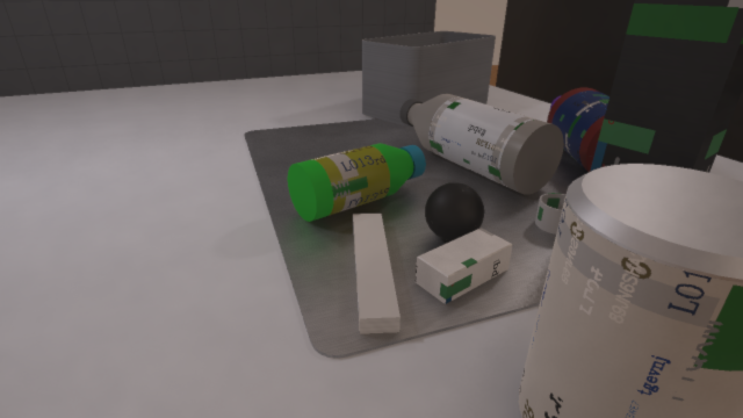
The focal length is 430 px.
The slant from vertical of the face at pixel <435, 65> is 0°.
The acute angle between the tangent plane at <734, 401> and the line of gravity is 0°.
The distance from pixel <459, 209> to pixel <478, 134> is 0.13 m.
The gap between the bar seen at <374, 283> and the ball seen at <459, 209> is 0.03 m.
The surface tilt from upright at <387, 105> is 0°.
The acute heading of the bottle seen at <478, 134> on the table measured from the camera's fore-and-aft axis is 33°.
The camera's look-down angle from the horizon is 28°.
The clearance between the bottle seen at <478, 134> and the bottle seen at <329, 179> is 0.05 m.
